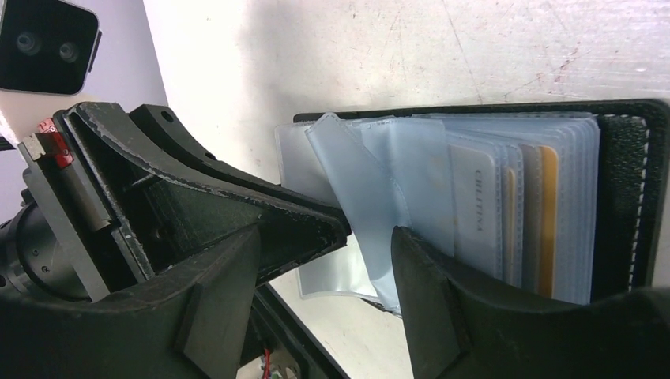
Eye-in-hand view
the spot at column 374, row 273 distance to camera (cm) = 15.4
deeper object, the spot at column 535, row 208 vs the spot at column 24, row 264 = spot at column 24, row 264
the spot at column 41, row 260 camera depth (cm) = 15.2
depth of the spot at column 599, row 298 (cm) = 9.5
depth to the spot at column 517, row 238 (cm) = 9.2
